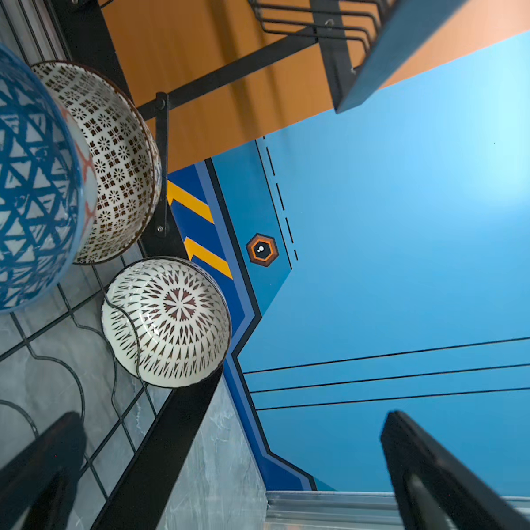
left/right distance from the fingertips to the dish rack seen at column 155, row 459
Left by 7.0 cm.

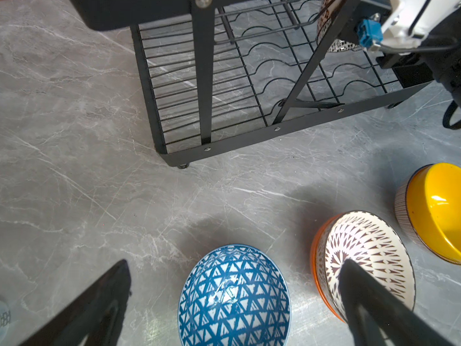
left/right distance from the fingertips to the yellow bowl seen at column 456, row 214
Right by 29.3 cm.

